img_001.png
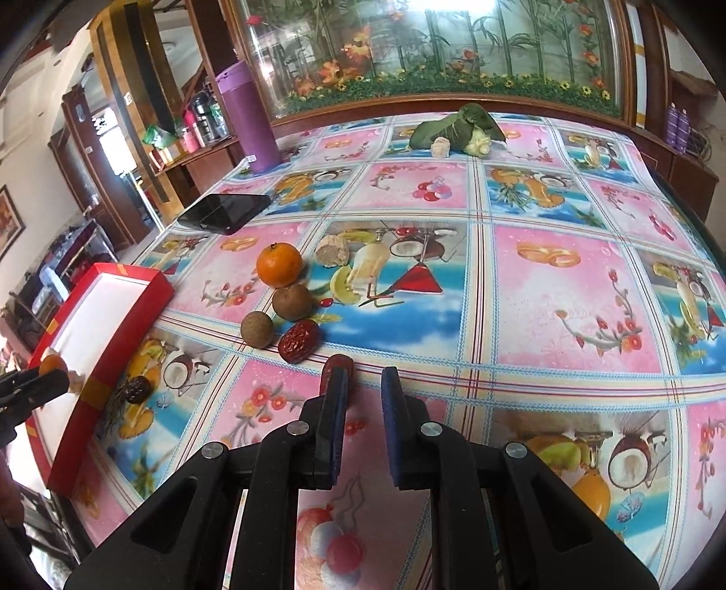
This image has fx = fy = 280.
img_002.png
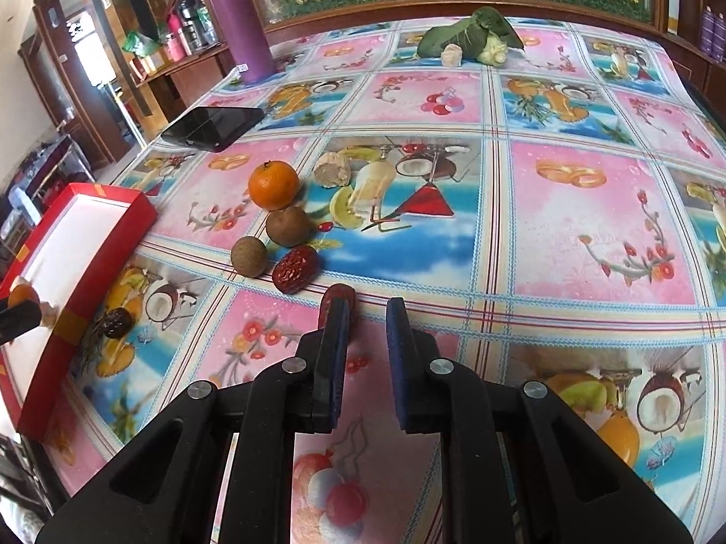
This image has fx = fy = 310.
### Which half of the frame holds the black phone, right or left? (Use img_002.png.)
left

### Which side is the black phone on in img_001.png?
left

